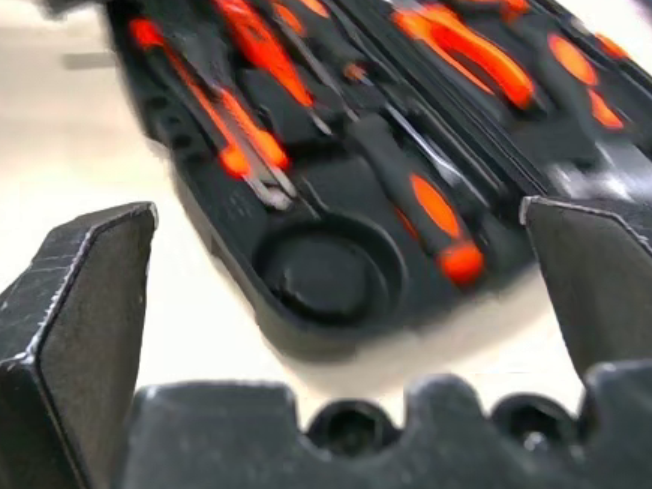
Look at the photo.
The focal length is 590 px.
**the depth at the spot at pixel [131, 165]? Reply in plain English.**
It's roughly 26.6 centimeters from the lens.

**the depth at the spot at pixel [90, 249]? Reply in plain English.**
It's roughly 7.0 centimeters from the lens.

**the depth at the spot at pixel [140, 164]? Reply in plain English.**
It's roughly 26.7 centimeters from the lens.

**the depth at the spot at pixel [155, 45]? Reply in plain English.**
It's roughly 28.7 centimeters from the lens.

**the depth at the spot at pixel [625, 326]? Reply in plain English.**
It's roughly 7.7 centimeters from the lens.

**the depth at the spot at pixel [300, 255]? Reply in plain English.**
It's roughly 23.6 centimeters from the lens.

**Depth estimate for the spot at pixel [45, 126], please. Reply in plain English.**
27.0 centimeters.

